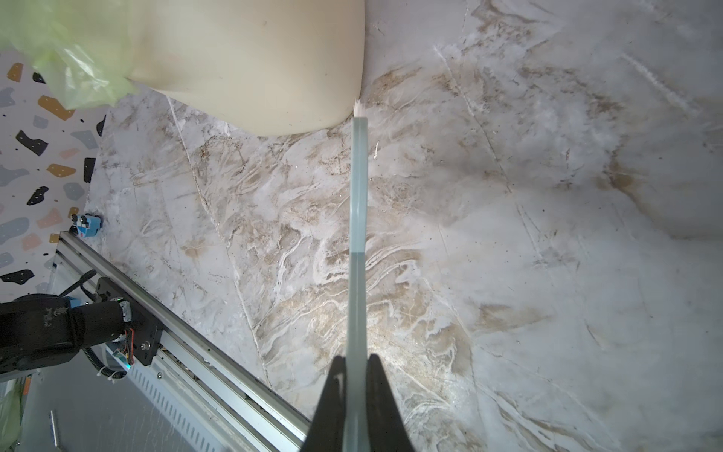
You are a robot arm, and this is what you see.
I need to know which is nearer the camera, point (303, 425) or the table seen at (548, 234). the table seen at (548, 234)
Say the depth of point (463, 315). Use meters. 0.244 m
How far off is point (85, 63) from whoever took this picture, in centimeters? 14.7 cm
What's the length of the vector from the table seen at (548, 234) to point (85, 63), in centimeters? 34.9 cm
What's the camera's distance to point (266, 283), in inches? 13.4 in
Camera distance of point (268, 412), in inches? 12.8 in
